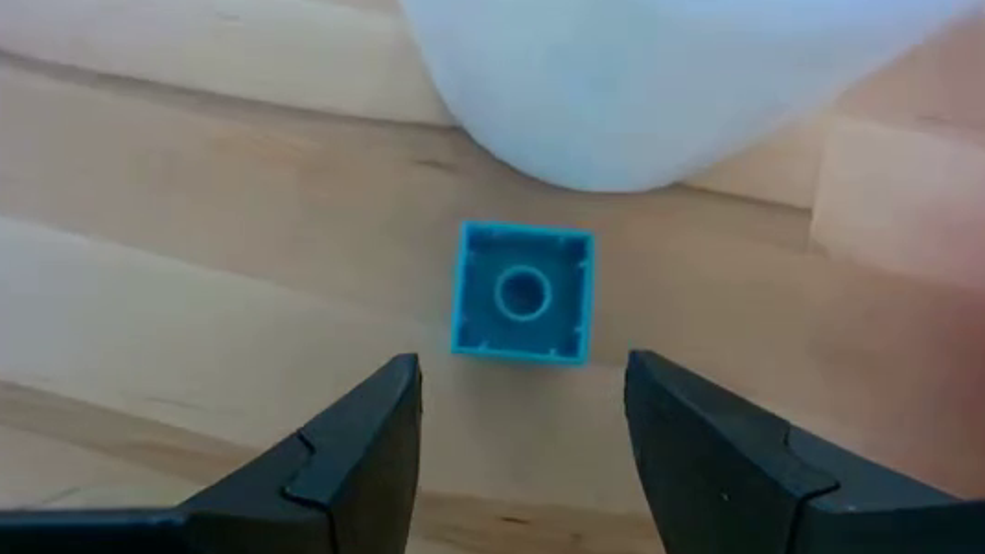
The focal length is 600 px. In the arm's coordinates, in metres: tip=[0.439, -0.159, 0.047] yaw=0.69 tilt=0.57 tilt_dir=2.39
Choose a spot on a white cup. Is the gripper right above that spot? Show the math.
White cup: pixel (700, 67)
Spot straight below the gripper: (535, 394)
Error right in the image ≈ 0.024 m
Error up in the image ≈ 0.045 m
Image right, in the arm's axes = (cos(yaw), sin(yaw)) = (cos(0.69), sin(0.69)) = (0.771, 0.637)
Image up, in the arm's axes = (-sin(yaw), cos(yaw)) = (-0.637, 0.771)
Move = error right × image right + error up × image up = 0.024 × (0.771, 0.637) + 0.045 × (-0.637, 0.771) = (-0.010, 0.050) m
Goal = tip + move = (0.439, -0.159) + (-0.010, 0.050) = (0.429, -0.109) m
Length of the move = √((-0.010)² + 0.050²) = 0.051 m
Lined up (within 0.02 m)? 0.051 ≥ 0.02, so no
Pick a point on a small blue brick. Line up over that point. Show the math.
Small blue brick: pixel (520, 295)
Spot straight below the gripper: (535, 394)
Error right in the image ≈ -0.004 m
Error up in the image ≈ 0.022 m
Image right, in the arm's axes = (cos(yaw), sin(yaw)) = (cos(0.69), sin(0.69)) = (0.771, 0.637)
Image up, in the arm's axes = (-sin(yaw), cos(yaw)) = (-0.637, 0.771)
Move = error right × image right + error up × image up = -0.004 × (0.771, 0.637) + 0.022 × (-0.637, 0.771) = (-0.017, 0.014) m
Goal = tip + move = (0.439, -0.159) + (-0.017, 0.014) = (0.422, -0.145) m
Length of the move = √((-0.017)² + 0.014²) = 0.022 m
Lined up already (within 0.02 m)? 0.022 ≥ 0.02, so no
